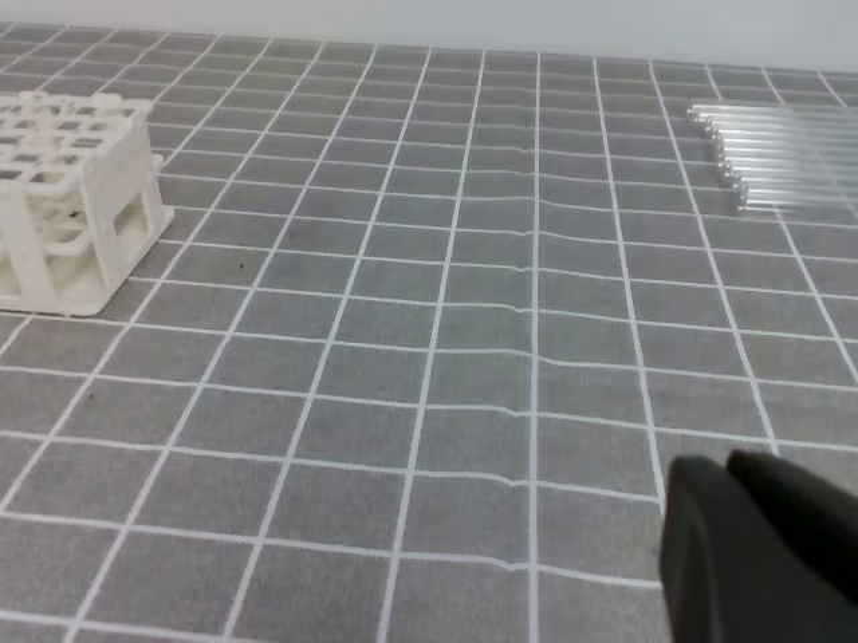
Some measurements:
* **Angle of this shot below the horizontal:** 35 degrees
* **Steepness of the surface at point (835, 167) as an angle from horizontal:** 0 degrees
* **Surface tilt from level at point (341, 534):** 0 degrees
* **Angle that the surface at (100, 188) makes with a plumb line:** 2 degrees
